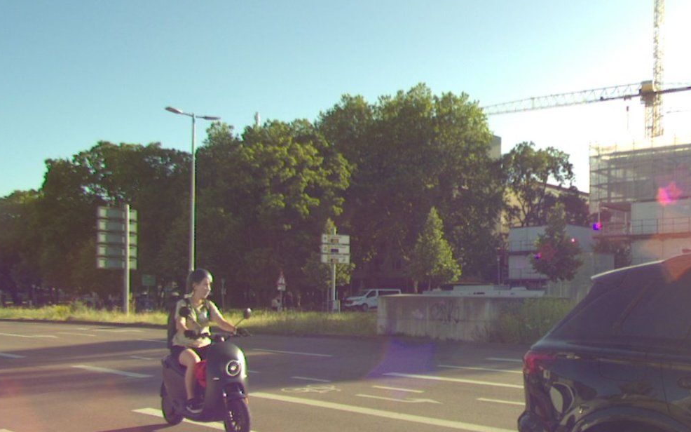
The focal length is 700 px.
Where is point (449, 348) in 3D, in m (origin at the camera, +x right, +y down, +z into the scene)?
(2.45, 3.04, 16.15)

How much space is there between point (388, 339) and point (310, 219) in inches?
1891

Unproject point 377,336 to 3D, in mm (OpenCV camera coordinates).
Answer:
(870, 3143, 18779)

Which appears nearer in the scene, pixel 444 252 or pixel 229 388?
pixel 229 388

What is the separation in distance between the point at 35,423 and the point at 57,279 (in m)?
80.2

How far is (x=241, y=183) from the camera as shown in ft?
209

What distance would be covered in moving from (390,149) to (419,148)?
3367 millimetres

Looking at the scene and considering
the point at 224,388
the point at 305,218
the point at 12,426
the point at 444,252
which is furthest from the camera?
the point at 305,218

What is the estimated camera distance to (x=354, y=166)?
238 ft

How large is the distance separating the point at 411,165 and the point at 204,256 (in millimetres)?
26765

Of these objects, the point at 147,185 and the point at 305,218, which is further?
the point at 147,185

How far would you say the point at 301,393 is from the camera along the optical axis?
10147 mm

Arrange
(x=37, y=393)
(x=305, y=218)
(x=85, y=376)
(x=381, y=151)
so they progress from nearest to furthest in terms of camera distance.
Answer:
(x=37, y=393)
(x=85, y=376)
(x=305, y=218)
(x=381, y=151)

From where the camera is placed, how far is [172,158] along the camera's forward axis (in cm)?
8245

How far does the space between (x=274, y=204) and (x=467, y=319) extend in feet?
151

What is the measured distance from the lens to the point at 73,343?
21.9 m

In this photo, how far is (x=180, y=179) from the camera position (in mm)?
79663

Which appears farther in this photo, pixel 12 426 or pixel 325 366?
pixel 325 366

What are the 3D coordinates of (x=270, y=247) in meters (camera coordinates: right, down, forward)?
(-6.72, 2.91, 66.62)

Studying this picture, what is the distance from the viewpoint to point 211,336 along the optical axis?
7.49 m

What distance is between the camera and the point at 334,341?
64.5 ft

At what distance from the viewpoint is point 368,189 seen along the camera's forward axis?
235ft

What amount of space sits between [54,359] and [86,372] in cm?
355
